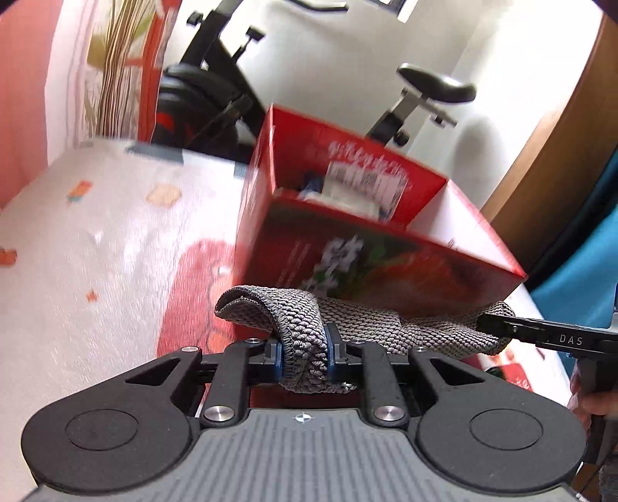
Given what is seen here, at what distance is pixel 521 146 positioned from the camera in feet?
1.804

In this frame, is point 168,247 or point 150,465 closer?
point 150,465

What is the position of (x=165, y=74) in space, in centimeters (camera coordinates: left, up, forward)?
(39.4, 52.5, 62.0)

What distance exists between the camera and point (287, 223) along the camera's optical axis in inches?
7.31

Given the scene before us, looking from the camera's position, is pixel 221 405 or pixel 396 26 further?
pixel 396 26

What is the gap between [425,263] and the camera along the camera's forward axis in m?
0.225

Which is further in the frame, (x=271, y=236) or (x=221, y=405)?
(x=271, y=236)

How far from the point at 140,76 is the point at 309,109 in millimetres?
701

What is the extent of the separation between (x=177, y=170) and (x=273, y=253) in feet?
0.900

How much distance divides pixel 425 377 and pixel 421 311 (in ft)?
0.715

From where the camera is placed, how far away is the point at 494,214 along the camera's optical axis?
61.9cm

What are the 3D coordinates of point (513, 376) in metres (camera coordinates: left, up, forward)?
(-0.318, -0.177, 0.328)

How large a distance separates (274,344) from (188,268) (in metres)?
0.188

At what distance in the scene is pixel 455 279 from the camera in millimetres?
245

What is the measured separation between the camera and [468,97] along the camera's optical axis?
0.613 metres

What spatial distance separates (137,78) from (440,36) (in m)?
1.055

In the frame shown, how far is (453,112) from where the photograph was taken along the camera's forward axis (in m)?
0.848

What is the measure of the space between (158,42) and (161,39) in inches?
0.58

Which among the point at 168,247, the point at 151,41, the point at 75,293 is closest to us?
the point at 75,293

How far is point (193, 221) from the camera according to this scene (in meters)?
0.318

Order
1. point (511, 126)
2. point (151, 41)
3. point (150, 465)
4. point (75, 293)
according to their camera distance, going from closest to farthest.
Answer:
point (150, 465) < point (75, 293) < point (151, 41) < point (511, 126)

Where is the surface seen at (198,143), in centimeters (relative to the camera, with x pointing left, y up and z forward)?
(30.8, 34.1, 74.8)

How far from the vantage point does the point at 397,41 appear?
804mm
